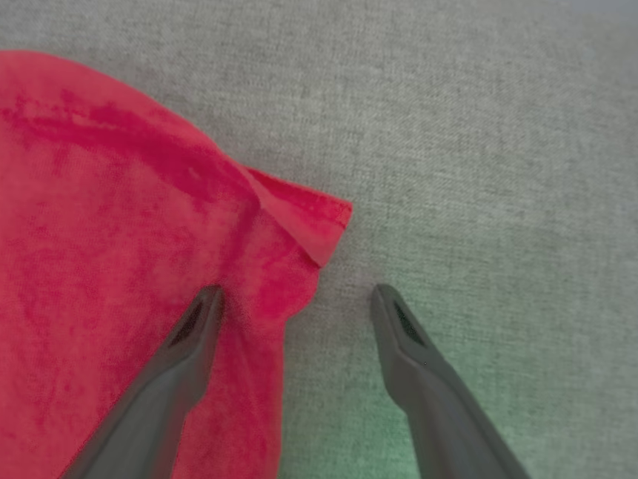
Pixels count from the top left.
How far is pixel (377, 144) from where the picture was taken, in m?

~0.132 meters

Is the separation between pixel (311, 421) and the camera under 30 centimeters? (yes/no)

yes

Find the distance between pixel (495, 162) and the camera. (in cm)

~13.8 centimeters

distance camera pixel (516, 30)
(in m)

~0.146 meters

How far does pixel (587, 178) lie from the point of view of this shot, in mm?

~143 millimeters

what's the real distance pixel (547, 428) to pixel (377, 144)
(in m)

~0.113 meters

